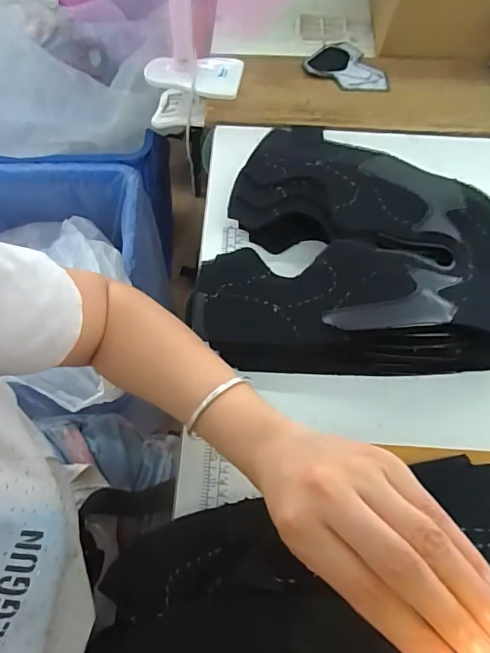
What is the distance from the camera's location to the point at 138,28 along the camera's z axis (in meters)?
1.042

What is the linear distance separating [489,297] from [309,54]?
0.502m

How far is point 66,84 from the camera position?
82.2 centimetres

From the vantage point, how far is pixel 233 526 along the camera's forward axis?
1.236ft

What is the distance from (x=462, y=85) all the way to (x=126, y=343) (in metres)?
0.627

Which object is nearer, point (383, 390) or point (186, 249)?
point (383, 390)

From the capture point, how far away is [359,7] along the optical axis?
789mm

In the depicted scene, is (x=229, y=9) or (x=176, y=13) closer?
(x=176, y=13)

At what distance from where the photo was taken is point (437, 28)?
2.239 ft

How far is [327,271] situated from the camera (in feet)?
1.490

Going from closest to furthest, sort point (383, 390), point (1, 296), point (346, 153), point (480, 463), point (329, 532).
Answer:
1. point (329, 532)
2. point (1, 296)
3. point (480, 463)
4. point (383, 390)
5. point (346, 153)

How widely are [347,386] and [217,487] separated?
0.161m

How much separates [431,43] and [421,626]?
0.752m

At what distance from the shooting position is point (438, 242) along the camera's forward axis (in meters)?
0.473

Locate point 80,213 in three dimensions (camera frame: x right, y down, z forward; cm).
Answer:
(-33.5, -22.8, 89.4)

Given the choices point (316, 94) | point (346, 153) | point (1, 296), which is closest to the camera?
point (1, 296)

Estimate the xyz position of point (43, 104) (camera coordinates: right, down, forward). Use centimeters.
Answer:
(-37.5, -41.0, 80.7)

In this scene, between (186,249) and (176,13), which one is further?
(186,249)

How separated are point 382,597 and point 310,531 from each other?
0.126ft

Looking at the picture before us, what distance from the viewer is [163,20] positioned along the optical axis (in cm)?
103.7

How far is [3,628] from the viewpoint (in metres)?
0.255

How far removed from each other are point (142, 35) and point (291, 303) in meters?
0.920

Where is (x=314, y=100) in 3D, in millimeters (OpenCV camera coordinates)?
(92, -315, 656)
